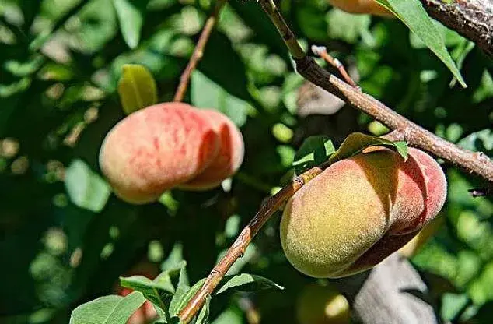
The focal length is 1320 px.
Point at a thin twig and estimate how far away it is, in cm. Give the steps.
Pixel: (244, 242)
Edges: (180, 318), (314, 167)
Size in the image = √((314 - 180)² + (318 - 167)²) = 202 px
Actual size ≈ 7.6 cm
Depth = focal length · actual size / size in the image = 1320 · 7.6 / 202 = 49.7 cm
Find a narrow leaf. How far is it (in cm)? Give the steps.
Pixel: (363, 143)
Edges: (330, 156), (406, 144)
Size in the image = √((406 - 330)² + (156 - 144)²) = 77 px
Actual size ≈ 3.1 cm
Depth = focal length · actual size / size in the image = 1320 · 3.1 / 77 = 53.1 cm
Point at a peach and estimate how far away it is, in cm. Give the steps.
Pixel: (361, 212)
Edges: (284, 252), (440, 168)
Size in the image = √((440 - 284)² + (252 - 168)²) = 177 px
Actual size ≈ 6.8 cm
Depth = focal length · actual size / size in the image = 1320 · 6.8 / 177 = 50.7 cm
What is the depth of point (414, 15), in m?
0.48
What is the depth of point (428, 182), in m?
0.52
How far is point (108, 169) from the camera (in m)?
0.66
